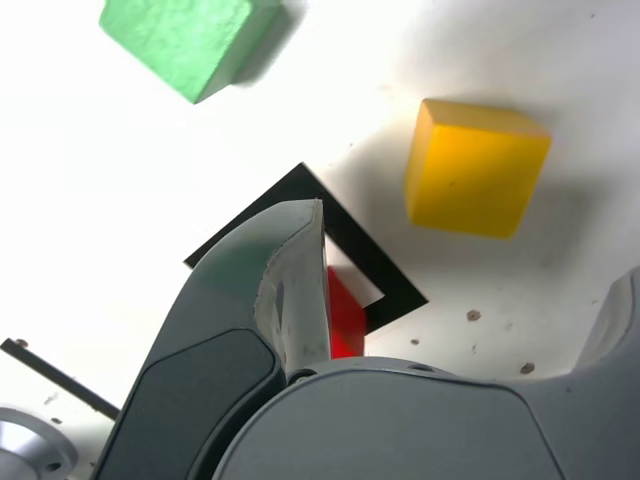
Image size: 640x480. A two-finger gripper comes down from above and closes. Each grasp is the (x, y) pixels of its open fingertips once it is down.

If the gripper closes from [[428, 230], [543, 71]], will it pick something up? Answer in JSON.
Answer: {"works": true}

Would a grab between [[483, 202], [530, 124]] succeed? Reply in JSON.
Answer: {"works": false, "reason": "too_narrow"}

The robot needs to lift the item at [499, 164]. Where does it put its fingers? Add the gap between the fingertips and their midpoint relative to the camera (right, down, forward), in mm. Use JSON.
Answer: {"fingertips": [[455, 236], [476, 58]], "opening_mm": 75, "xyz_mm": [61, -34, 160]}

